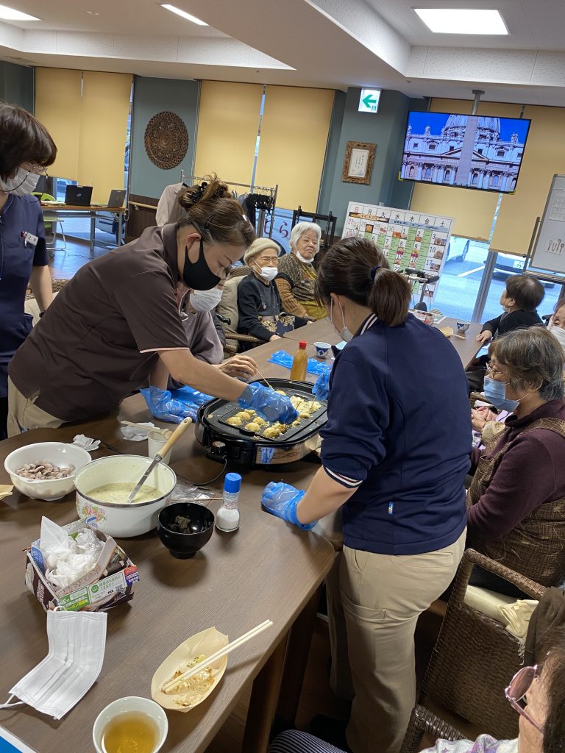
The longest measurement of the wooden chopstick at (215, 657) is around 22 centimeters.
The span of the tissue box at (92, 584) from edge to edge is 20 centimeters.
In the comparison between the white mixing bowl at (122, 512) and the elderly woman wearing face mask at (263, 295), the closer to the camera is the white mixing bowl.
